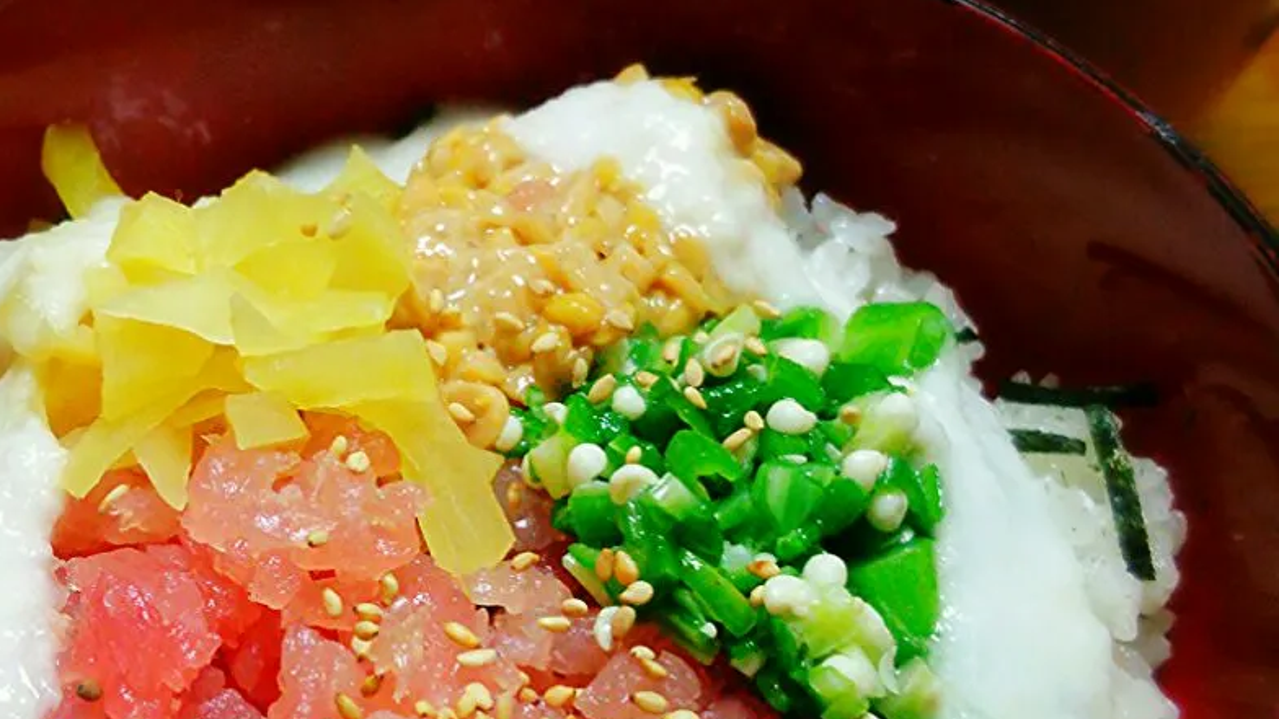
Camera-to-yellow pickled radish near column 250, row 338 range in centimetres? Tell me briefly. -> Roughly 25.4 cm.
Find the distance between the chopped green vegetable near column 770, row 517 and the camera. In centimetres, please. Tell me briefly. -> Maybe 25.3 cm.
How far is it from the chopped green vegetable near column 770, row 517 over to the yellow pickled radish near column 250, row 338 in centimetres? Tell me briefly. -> Around 4.9 cm.
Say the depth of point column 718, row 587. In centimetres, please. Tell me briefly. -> I'd say 24.7 cm.
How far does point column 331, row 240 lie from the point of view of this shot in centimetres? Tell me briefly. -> Its depth is about 26.7 cm.
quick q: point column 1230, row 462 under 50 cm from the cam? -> yes
